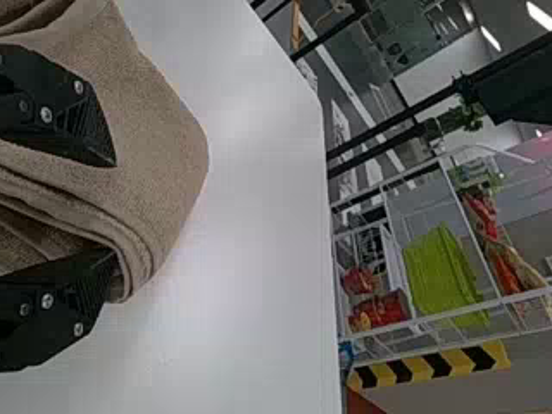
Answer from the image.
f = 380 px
Is the surface at 388,69 more distant from the camera than 5 m?
=> Yes
the surface at 539,352 or the surface at 473,292 nearer to camera
Reply in plain English.
=> The surface at 473,292 is closer.
How far do you reckon the surface at 509,352 is from the surface at 43,390? Reply in plain English.
=> Close to 2.10 m.
Please report the distance between the lens and the surface at 221,233. Reply in plain English.
=> About 0.36 m.
camera-to-surface at 509,352 minus camera-to-surface at 43,390? Reply in plain English.
=> Depth difference is 1.63 m.
Tell me how far into the scene the surface at 168,168 sits, measured from the camera. Reply in plain English.
=> Somewhere near 0.27 m.
